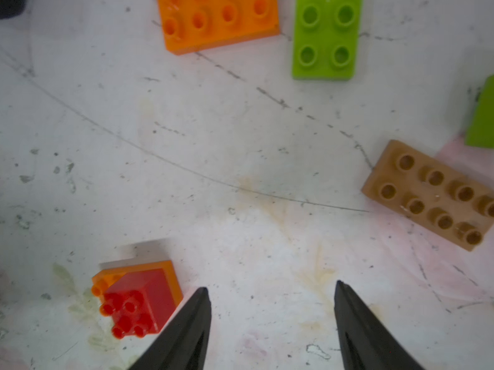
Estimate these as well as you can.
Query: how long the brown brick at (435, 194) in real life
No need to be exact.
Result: 3in
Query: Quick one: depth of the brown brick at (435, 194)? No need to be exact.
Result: 4in
